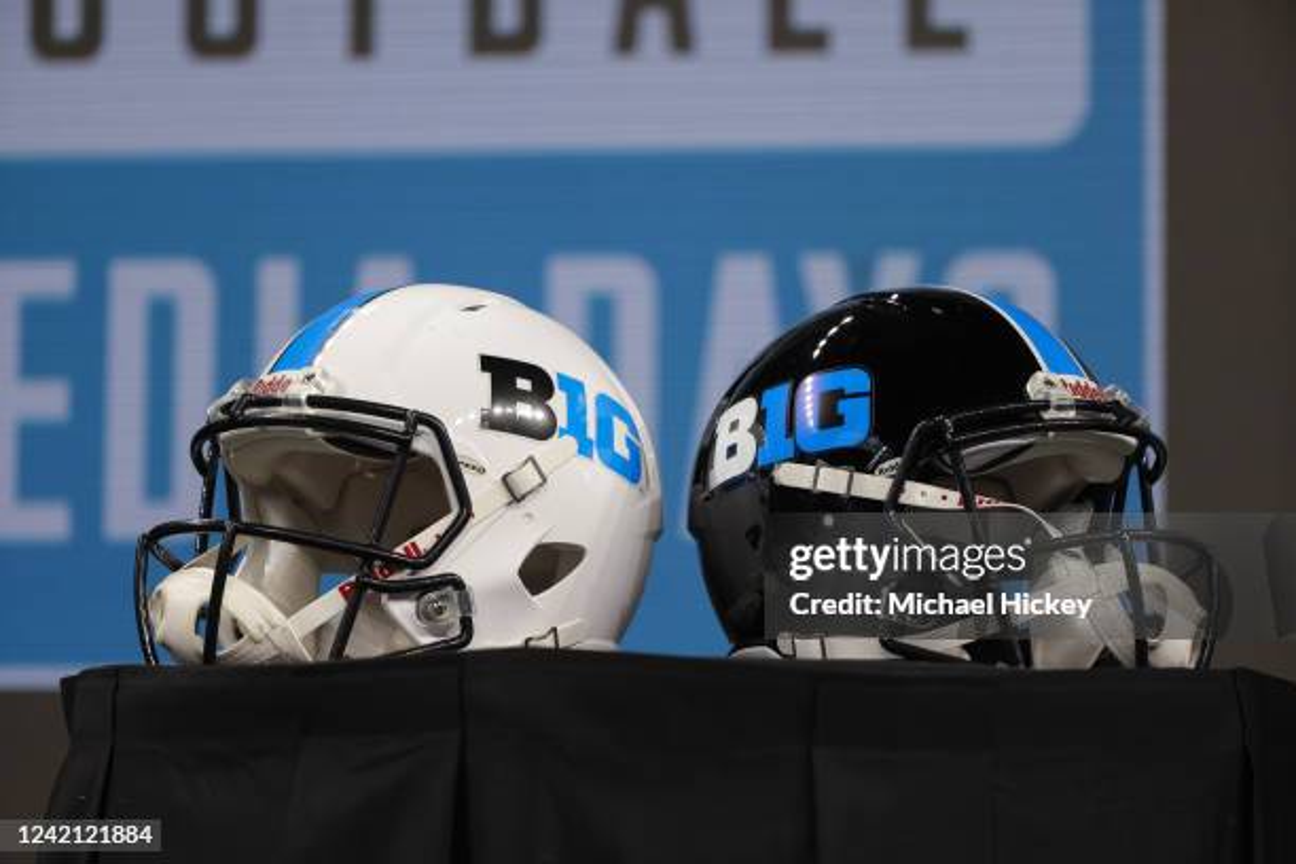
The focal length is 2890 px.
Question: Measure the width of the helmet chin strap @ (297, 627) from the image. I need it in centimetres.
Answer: 8.2 centimetres

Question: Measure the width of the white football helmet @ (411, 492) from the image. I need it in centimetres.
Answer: 22.2 centimetres

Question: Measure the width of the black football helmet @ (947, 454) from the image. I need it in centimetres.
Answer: 22.7 centimetres

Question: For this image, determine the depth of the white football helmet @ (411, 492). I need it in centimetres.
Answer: 185.2 centimetres

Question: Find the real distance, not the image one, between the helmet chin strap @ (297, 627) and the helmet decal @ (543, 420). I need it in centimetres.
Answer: 20.3 centimetres

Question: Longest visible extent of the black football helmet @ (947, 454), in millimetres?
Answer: 325 millimetres

